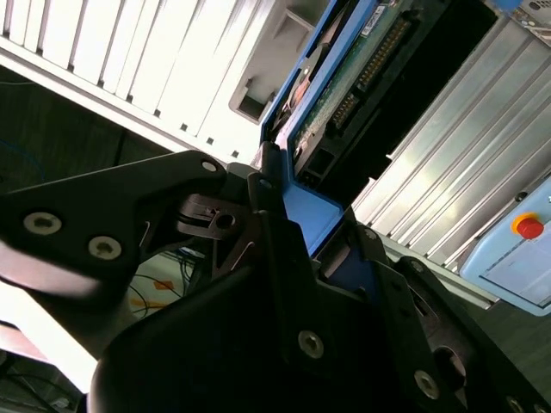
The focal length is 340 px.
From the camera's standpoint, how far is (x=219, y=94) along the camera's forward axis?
0.449 m

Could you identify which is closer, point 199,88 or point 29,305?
point 29,305

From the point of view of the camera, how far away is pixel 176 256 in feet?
4.718

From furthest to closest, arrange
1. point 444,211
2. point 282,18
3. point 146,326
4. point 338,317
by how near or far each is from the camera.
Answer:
1. point 444,211
2. point 282,18
3. point 338,317
4. point 146,326

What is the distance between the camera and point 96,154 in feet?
4.534

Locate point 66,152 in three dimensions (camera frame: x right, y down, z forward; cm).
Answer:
(-85.4, -21.2, 138.5)

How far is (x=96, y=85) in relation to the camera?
448 millimetres

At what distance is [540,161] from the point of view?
47.7 cm

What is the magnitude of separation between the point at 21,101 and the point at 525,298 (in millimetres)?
1661

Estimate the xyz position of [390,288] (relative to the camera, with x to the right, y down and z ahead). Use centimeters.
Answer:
(3.3, 2.4, 9.6)

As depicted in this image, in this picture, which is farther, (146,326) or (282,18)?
(282,18)

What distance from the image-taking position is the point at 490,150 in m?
0.471

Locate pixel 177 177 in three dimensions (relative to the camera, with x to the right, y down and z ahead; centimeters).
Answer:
(-2.8, -0.8, 9.8)

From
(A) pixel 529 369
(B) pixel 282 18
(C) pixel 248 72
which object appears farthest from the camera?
(A) pixel 529 369

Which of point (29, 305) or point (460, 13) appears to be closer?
point (29, 305)

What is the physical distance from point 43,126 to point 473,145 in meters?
1.488

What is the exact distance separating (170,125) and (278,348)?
454 millimetres

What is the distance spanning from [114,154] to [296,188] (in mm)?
1426

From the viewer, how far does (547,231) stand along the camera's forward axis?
1.609 feet

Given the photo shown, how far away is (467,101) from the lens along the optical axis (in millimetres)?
439

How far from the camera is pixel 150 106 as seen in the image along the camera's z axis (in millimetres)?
460

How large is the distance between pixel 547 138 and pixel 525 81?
9.3cm

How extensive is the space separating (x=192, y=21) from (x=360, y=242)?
39.0 centimetres
